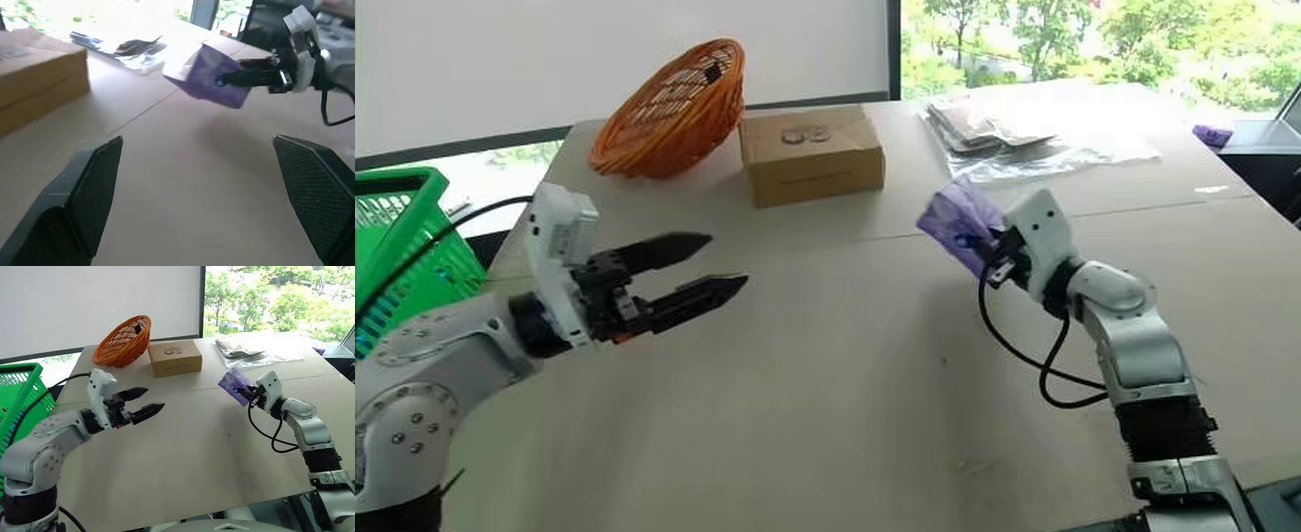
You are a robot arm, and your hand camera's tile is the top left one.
- distance camera the spot at (x=304, y=144)
Report lengths in centimeters. Round it.
- Approximately 8 centimeters.
- distance camera the pack at pixel (x=214, y=82)
Report lengths in centimeters. Round it.
- Approximately 34 centimeters.
- distance camera the spot at (x=163, y=91)
Report lengths in centimeters. Round it.
- Approximately 46 centimeters.
- distance camera the spot at (x=344, y=207)
Report lengths in centimeters. Round it.
- Approximately 6 centimeters.
- distance camera the spot at (x=327, y=180)
Report lengths in centimeters. Round it.
- Approximately 7 centimeters.
- distance camera the spot at (x=265, y=68)
Report lengths in centimeters. Round it.
- Approximately 32 centimeters.
- Find the depth of the spot at (x=196, y=160). Report lengths in centimeters. Round it.
- Maybe 32 centimeters.
